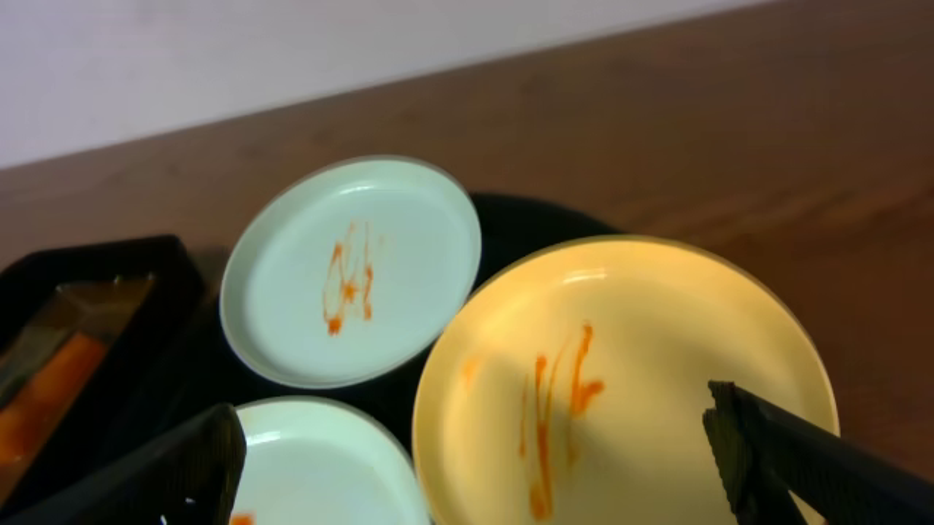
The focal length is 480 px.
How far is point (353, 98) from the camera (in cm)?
55.9
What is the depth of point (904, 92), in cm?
35.3
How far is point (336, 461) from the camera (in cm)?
24.4
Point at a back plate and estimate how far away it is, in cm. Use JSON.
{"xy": [350, 274], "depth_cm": 33.2}
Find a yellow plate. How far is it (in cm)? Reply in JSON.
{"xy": [628, 381], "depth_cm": 24.1}
